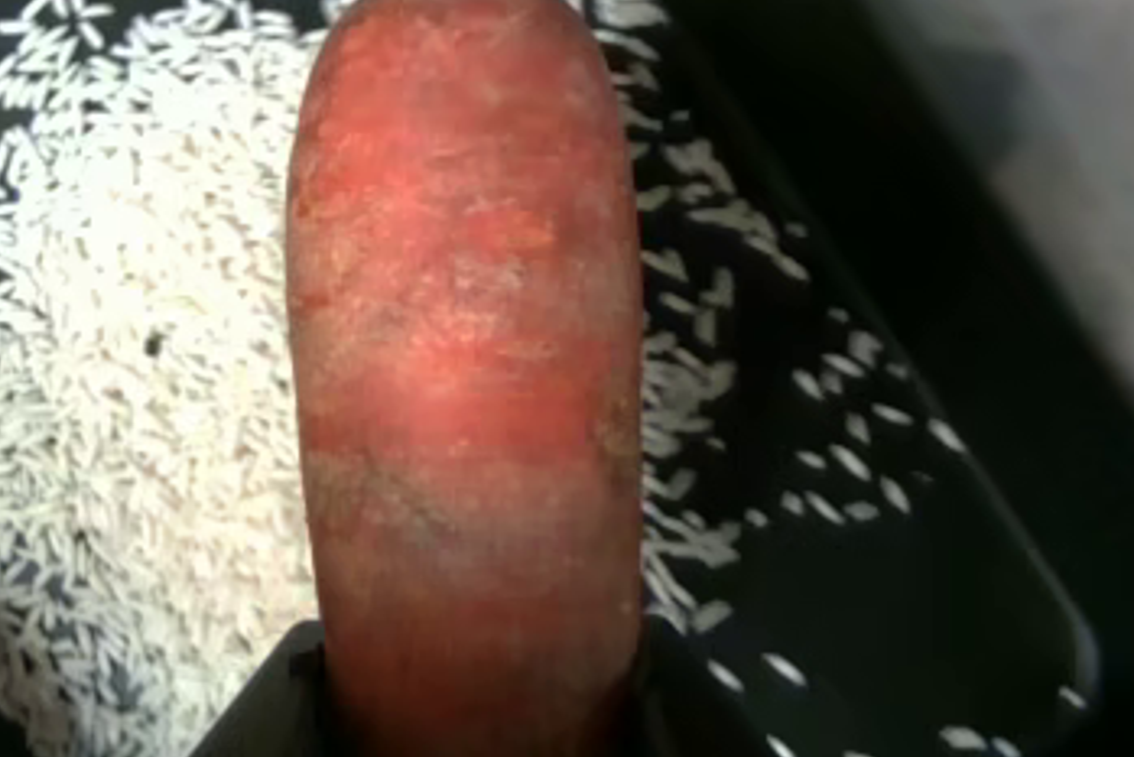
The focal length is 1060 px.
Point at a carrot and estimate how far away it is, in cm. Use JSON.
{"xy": [466, 271], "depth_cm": 7.7}
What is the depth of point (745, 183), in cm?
19.1
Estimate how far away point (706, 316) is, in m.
0.190
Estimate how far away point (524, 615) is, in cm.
7.7
